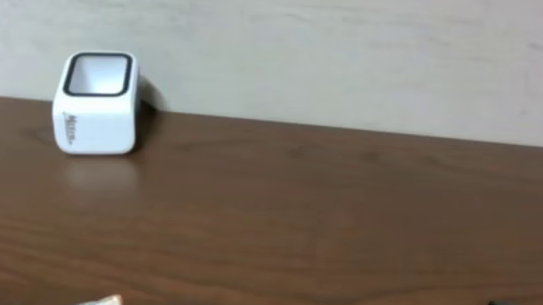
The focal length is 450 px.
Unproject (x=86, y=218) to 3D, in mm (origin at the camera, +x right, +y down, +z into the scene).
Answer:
(-166, 59, 387)

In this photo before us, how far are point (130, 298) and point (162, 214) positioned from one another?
0.106 m

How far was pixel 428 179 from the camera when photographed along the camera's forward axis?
49.1 cm

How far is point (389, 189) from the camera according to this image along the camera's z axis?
467mm

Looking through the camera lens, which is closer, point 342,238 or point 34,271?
point 34,271

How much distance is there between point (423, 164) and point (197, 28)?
1.050ft

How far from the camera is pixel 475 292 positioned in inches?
13.36

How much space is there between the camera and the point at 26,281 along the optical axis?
31.4 centimetres

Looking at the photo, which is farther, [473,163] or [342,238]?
[473,163]

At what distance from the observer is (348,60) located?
565 millimetres

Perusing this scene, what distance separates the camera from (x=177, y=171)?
0.469 m

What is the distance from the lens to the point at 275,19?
0.551m

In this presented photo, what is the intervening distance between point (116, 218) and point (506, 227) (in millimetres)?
361

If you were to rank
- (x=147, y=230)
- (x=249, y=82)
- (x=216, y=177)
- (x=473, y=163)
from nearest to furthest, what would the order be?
(x=147, y=230)
(x=216, y=177)
(x=473, y=163)
(x=249, y=82)

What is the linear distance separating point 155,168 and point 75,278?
0.171m

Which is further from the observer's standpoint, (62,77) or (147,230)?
(62,77)

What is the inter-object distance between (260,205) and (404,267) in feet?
0.464

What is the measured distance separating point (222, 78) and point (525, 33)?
365mm

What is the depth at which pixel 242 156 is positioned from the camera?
0.511 meters

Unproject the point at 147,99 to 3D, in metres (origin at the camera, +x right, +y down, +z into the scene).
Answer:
(-0.172, -0.073, 0.610)

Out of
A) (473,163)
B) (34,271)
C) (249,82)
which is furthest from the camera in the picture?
(249,82)

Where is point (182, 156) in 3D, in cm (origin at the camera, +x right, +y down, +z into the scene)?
(-10.1, 0.5, 50.1)

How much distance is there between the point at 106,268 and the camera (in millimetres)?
332
